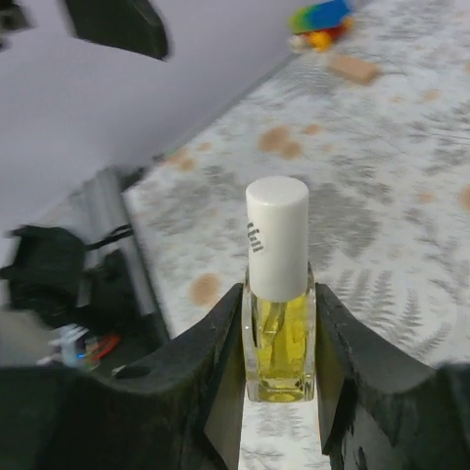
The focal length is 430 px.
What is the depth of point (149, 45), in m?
0.15
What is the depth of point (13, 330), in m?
0.60
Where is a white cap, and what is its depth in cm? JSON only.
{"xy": [277, 193], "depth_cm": 10.1}
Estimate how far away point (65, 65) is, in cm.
59.3
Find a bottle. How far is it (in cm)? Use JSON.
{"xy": [280, 299], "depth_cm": 11.2}
